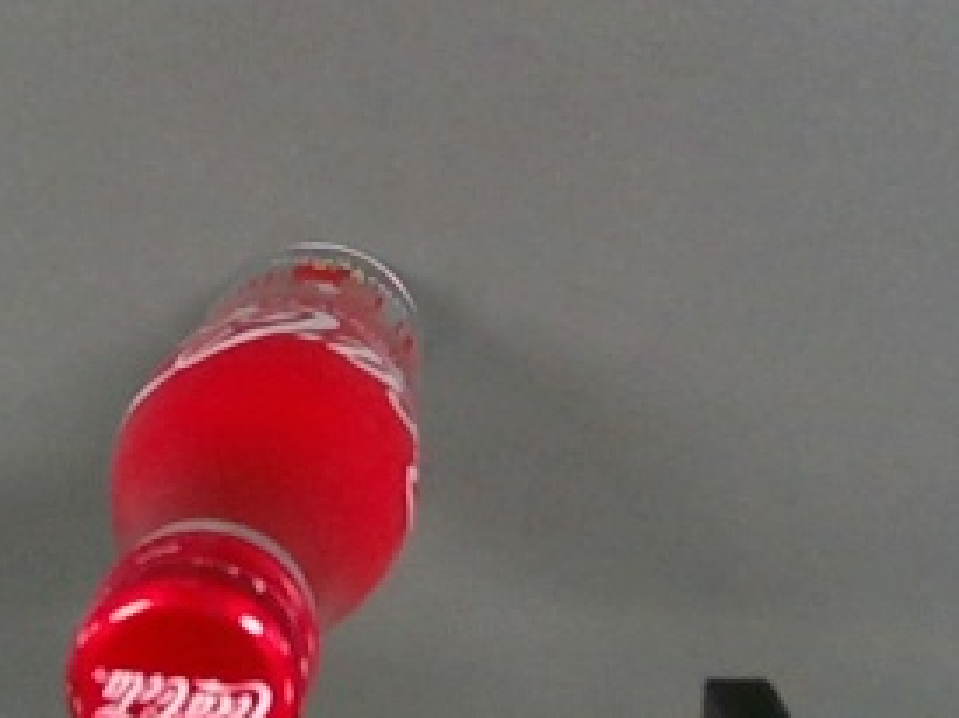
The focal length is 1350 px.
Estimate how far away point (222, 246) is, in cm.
33.4
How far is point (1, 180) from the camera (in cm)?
33.2
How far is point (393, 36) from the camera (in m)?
0.327
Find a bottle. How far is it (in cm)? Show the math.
Location: (264, 460)
Edges: (112, 492), (396, 552)
Span in the image = √((396 - 112)² + (552 - 492)²) = 290 px
Physical span ≈ 4.6 cm
Distance = focal length × physical span / span in the image = 1350 × 4.6 / 290 = 21.4 cm
